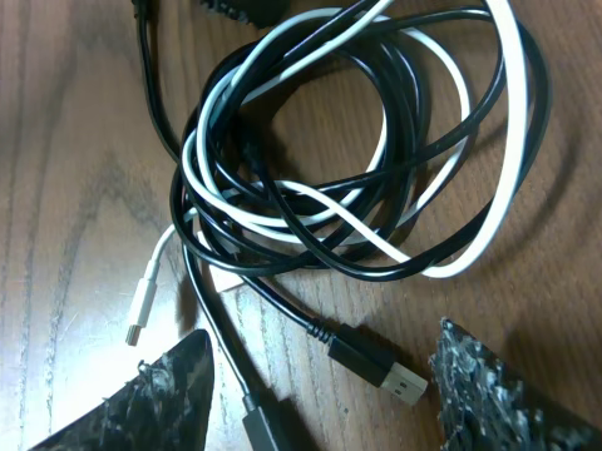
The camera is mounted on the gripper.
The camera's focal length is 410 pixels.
What distance separates the point at x=114, y=123 from the camera?
The camera is 7.5 inches from the point at x=114, y=123.

how far away is the point at x=557, y=387 from the camera in this shot
Approximately 5.0 inches.

Straight-line distance, the point at x=464, y=128 to the point at x=381, y=357?
I'd say 3.3 inches.

How far does the camera sit from the point at x=464, y=128?
It's about 5.4 inches away.

What distance separates the point at x=242, y=55 from the point at x=163, y=148?
Just about 2.1 inches.

Which of these two is further from the camera: the point at x=381, y=357, the point at x=163, y=148?
The more distant is the point at x=163, y=148.

i need the depth for the point at x=228, y=277
Close to 6.4 inches.

